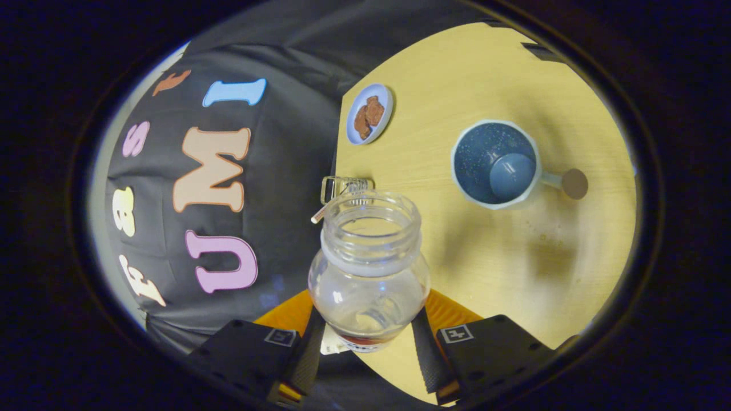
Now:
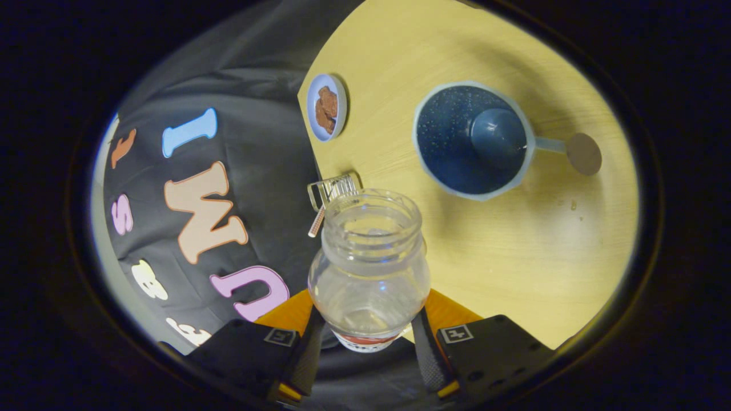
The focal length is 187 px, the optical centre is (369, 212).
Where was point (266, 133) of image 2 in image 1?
[302, 120]
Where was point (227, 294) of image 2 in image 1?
[195, 255]
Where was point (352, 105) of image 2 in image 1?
[393, 120]
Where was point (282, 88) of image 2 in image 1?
[331, 85]
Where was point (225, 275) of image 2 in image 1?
[202, 236]
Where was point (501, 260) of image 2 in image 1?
[480, 285]
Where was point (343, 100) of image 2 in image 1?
[388, 113]
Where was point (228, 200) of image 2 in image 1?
[240, 165]
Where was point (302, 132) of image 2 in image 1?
[333, 130]
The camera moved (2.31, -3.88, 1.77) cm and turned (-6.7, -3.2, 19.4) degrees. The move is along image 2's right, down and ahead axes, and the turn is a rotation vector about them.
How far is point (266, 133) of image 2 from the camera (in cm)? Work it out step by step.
Same point in image 1: (302, 120)
Lens distortion: too large to triangulate
Depth by eye: about 60.3 cm
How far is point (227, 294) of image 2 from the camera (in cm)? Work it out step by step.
Same point in image 1: (195, 255)
Lens distortion: too large to triangulate
Depth by eye: about 53.8 cm
